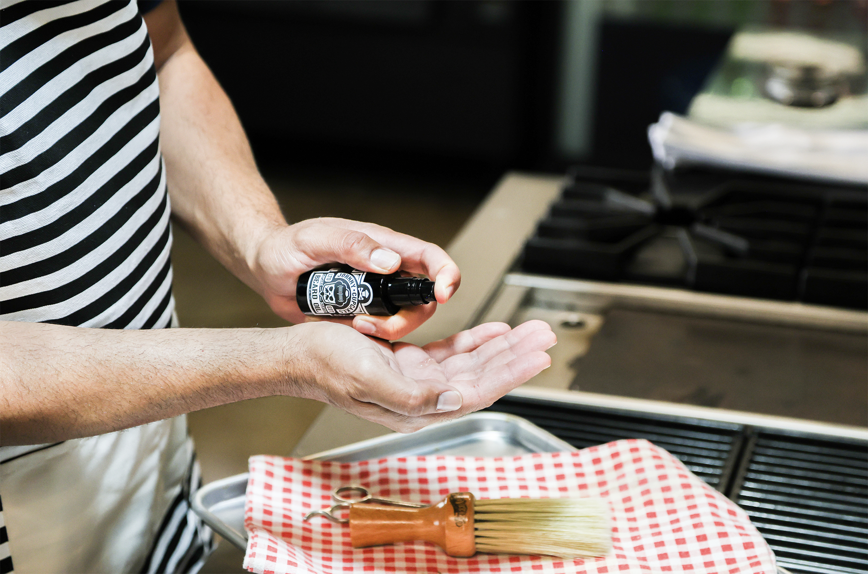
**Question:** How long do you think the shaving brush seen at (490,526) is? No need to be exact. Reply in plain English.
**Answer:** Taking its longest dimension, the shaving brush seen at (490,526) measures about 195 mm.

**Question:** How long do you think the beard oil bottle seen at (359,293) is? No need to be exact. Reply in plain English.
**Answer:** Taking its longest dimension, the beard oil bottle seen at (359,293) measures about 105 mm.

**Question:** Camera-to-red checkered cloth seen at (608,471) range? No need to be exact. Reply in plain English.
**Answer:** Along the camera's viewing axis, the red checkered cloth seen at (608,471) is 1038 mm out.

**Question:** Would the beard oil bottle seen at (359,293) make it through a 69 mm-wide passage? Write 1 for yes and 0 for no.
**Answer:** 1

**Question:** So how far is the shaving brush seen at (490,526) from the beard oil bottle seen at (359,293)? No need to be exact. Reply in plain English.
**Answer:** Going straight from the shaving brush seen at (490,526) to the beard oil bottle seen at (359,293) covers 201 mm.

